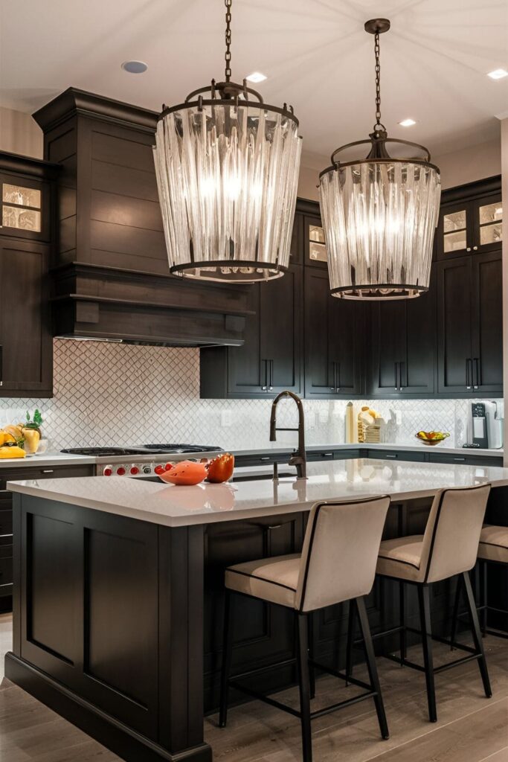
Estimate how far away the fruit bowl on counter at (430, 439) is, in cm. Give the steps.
Opposite edges: (415, 436), (448, 437)
Physical size: about 27.4 cm
Size in the image = sqrt((448 - 415)^2 + (437 - 436)^2) = 33 px
Focal length: about 740 px
Distance = focal length * physical size / size in the image = 740 * 27.4 / 33 = 614.4 cm
